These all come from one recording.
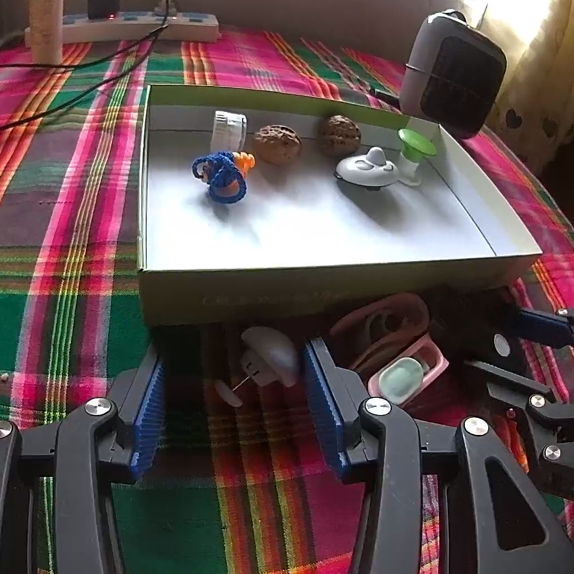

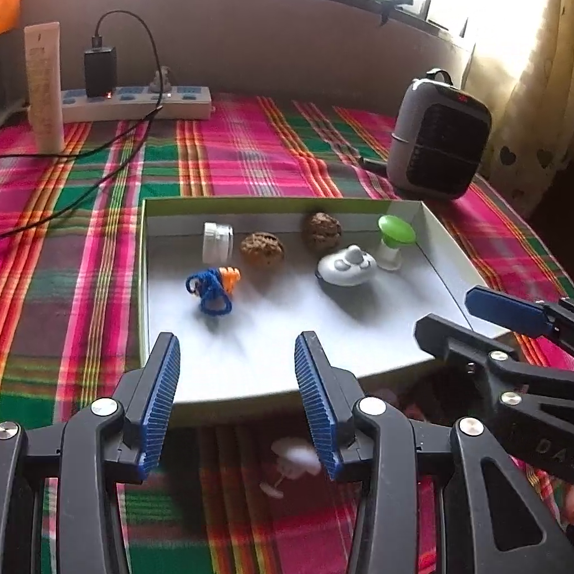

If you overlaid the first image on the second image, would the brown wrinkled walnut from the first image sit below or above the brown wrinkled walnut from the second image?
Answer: above
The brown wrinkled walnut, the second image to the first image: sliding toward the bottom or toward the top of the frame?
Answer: toward the top
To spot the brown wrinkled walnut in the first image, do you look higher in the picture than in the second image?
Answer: yes
